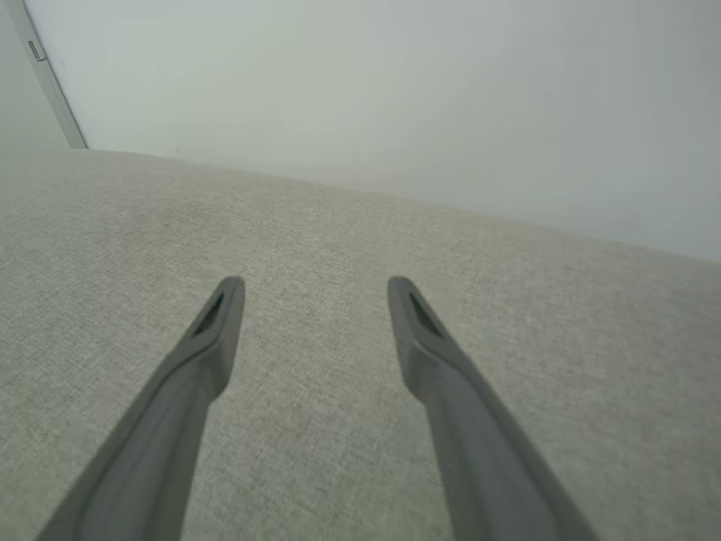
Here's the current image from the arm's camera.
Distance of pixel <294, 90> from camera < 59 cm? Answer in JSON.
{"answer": true}
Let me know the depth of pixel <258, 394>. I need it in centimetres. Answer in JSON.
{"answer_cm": 14.8}
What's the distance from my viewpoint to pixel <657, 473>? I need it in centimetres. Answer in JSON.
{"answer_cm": 13.3}
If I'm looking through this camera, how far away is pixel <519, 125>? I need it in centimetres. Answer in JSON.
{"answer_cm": 38.8}
